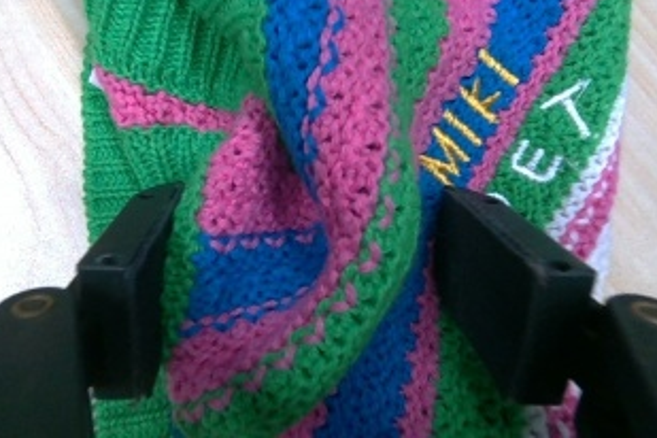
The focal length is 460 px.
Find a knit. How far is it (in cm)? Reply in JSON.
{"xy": [337, 71], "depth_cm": 6.9}
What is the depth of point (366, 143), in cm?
6.7
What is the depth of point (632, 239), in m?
0.115
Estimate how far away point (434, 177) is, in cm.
9.2
